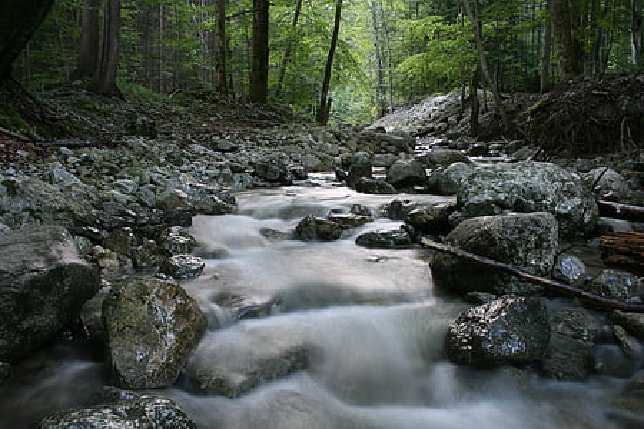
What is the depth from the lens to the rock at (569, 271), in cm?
327.7
